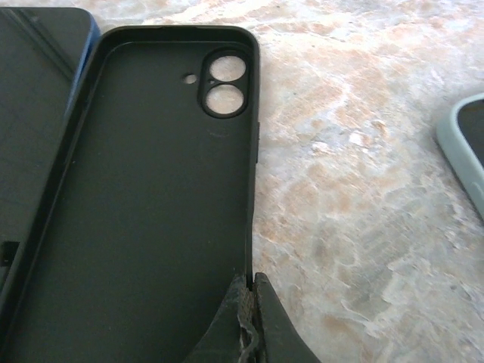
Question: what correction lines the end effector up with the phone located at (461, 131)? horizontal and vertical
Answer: right by 0.079 m, up by 0.041 m

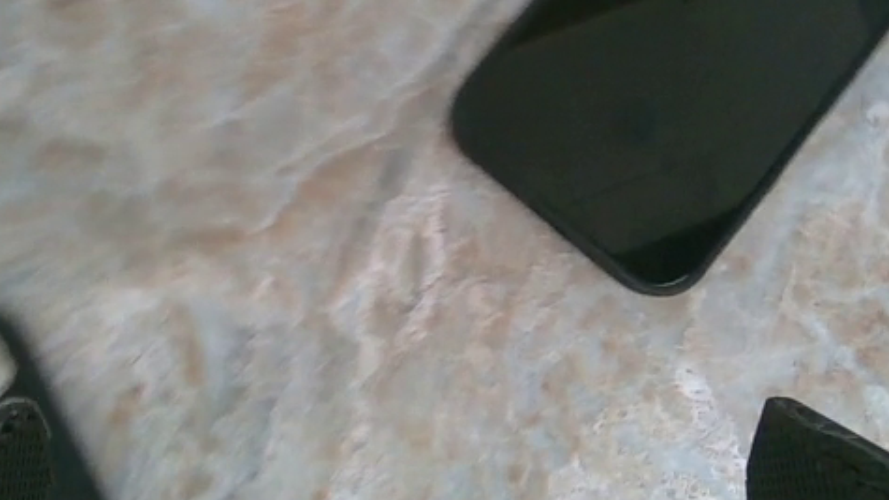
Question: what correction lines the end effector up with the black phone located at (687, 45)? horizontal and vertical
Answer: right by 0.071 m, up by 0.023 m

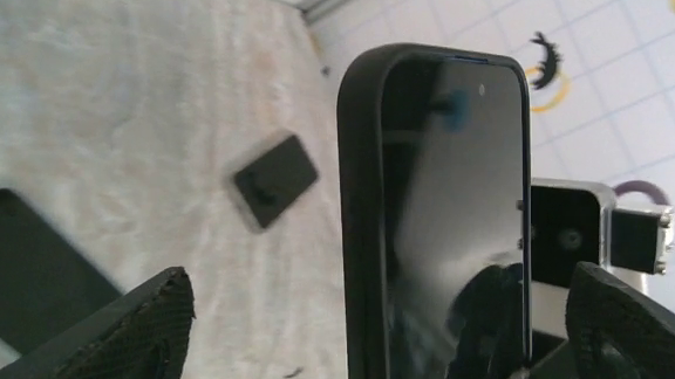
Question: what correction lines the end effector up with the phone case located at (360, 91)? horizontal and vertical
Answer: left by 0.004 m, up by 0.040 m

